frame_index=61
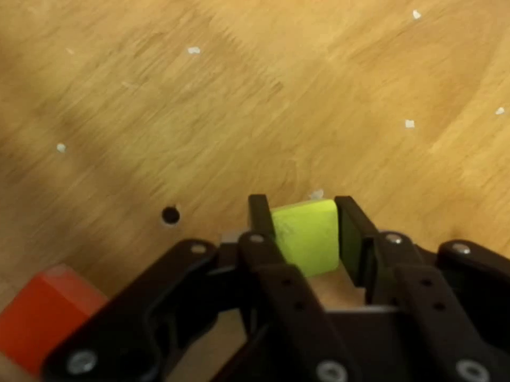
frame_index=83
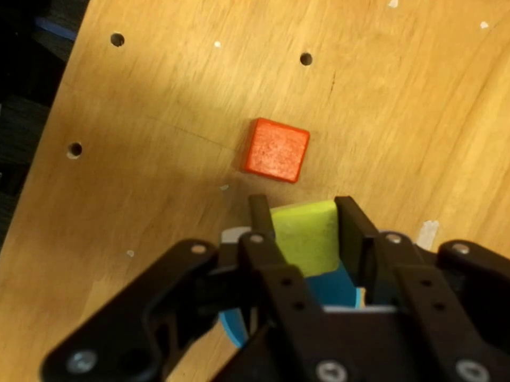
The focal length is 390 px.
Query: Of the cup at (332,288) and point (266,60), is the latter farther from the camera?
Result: Yes.
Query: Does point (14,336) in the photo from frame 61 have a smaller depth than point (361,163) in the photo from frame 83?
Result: Yes.
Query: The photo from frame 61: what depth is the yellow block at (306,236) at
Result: Around 16.2 centimeters.
